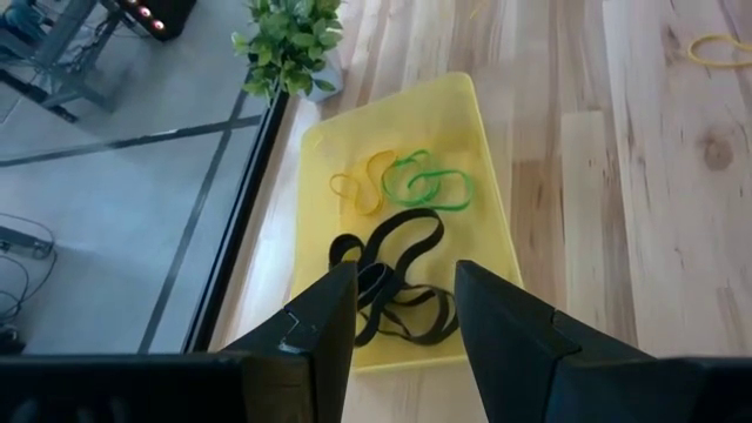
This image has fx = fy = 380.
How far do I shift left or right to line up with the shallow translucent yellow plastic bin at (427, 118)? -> 40 millimetres right
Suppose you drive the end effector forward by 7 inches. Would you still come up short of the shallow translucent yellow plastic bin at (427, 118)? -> Yep
